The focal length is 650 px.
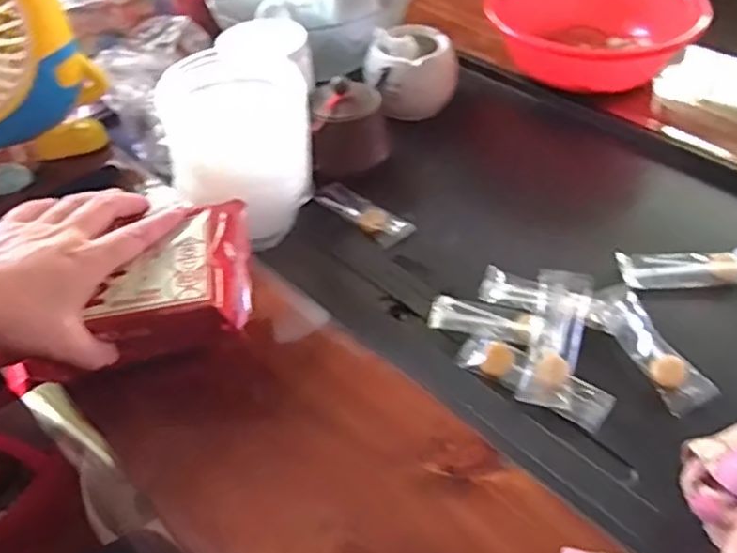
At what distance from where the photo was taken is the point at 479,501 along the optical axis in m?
0.401

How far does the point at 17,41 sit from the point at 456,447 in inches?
21.39

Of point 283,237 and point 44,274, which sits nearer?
point 44,274

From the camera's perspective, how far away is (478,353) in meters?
0.492

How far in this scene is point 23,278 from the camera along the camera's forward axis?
395mm

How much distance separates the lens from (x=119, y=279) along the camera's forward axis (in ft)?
1.487

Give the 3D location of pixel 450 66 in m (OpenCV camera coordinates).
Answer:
(0.090, -0.229, 0.710)

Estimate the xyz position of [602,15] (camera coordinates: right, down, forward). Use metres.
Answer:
(0.270, -0.300, 0.746)

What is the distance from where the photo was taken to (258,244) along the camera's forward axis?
0.583 metres

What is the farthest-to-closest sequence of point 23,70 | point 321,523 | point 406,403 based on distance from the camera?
point 23,70, point 406,403, point 321,523

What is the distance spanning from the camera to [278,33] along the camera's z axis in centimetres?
65.7

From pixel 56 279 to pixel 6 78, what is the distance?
33.9cm

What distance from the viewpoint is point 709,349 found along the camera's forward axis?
481 millimetres

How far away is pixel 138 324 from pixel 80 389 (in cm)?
8.9

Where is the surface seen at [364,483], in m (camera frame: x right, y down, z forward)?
(-0.002, 0.134, 0.414)

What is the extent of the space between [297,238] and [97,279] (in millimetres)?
201

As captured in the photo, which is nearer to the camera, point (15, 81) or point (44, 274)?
point (44, 274)

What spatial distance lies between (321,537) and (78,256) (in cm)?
23.7

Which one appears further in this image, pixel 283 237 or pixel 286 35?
pixel 286 35

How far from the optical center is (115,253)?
1.455ft

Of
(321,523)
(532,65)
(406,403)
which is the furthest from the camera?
(532,65)

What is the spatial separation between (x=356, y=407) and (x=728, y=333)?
29.4 cm

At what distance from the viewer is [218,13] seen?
749 millimetres
